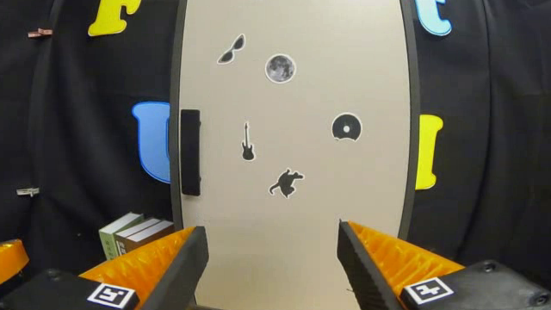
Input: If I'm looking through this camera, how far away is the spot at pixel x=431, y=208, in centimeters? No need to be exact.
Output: 105 centimeters or so.
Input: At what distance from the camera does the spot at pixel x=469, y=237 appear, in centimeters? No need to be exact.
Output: That's 107 centimeters.
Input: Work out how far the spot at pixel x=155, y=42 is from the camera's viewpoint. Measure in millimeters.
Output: I'd say 687 millimeters.
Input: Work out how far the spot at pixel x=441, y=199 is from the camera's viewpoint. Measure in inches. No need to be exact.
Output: The camera is 41 inches from the spot at pixel x=441, y=199.
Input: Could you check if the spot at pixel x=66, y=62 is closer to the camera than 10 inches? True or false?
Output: false
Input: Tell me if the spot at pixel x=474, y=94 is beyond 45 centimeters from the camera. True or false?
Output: true
